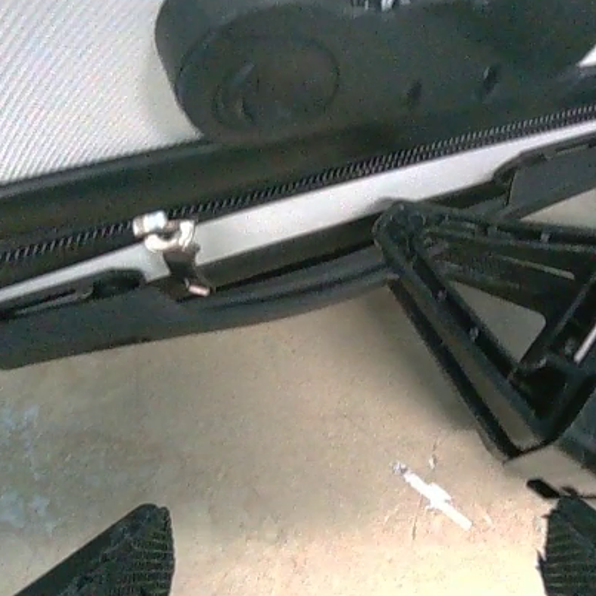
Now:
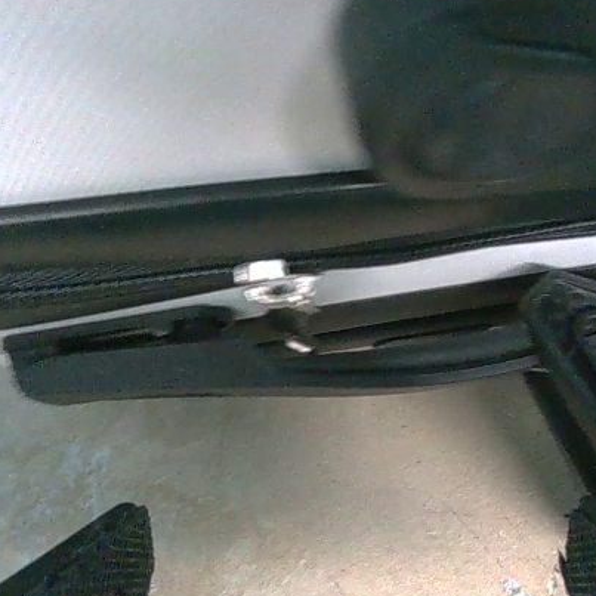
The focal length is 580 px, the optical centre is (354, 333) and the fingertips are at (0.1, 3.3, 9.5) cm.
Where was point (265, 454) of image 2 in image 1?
[178, 389]
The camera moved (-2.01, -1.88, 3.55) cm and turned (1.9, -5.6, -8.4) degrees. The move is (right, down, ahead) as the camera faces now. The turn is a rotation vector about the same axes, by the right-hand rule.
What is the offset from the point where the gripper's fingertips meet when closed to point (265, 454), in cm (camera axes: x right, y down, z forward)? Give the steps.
Match in image 1: (178, 389)
Lens distortion: small
With the camera's turn undone = (178, 389) rotated by (-1.9, 5.6, 8.4) degrees = (230, 385)
Shift in y = 385 - 454 = -69 px
Pixels from centre = 385 - 333 = 52 px
Depth = (focal length * move down - pixels from centre * move ahead) / shift = (580 * (-1.88) - 52 * 3.55) / (-69) = (-1090.4 - 184.6) / (-69) = -1275 / (-69) = 18.5 cm
Right of the camera = (x - centre x) * depth / focal length = (265 - 354) * 18.5 / 580 = -2.8 cm
Down from the camera = (y - centre y) * depth / focal length = (454 - 333) * 18.5 / 580 = 3.9 cm
Offset = (right, down, depth) - fingertips = (-2.8, 3.9, 18.5) - (0.1, 3.3, 9.5) = (-2.9, 0.6, 9.0) cm
Would the fingertips close on that exact spot? no
